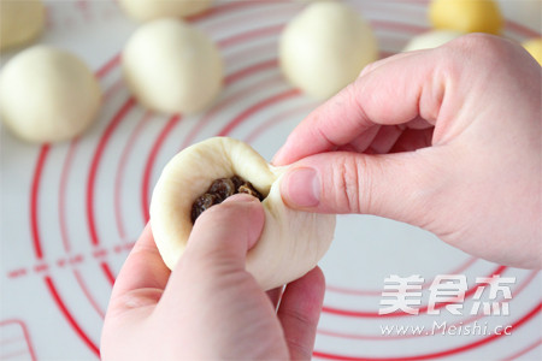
The camera's distance to the point at column 314, row 92 is greater than its distance to the point at column 514, row 126 by 18.9cm.
From the dark filling at column 222, row 194 to the dough ball at column 281, row 222 it is 2.7cm.
The actual distance between the point at column 514, row 126 and the point at column 314, row 92 is close to 20.0cm.
The camera sees the dough ball at column 281, row 222 at a depth of 34.3cm.
The estimated depth of the dark filling at column 222, row 194 from the camera is 35.5cm.
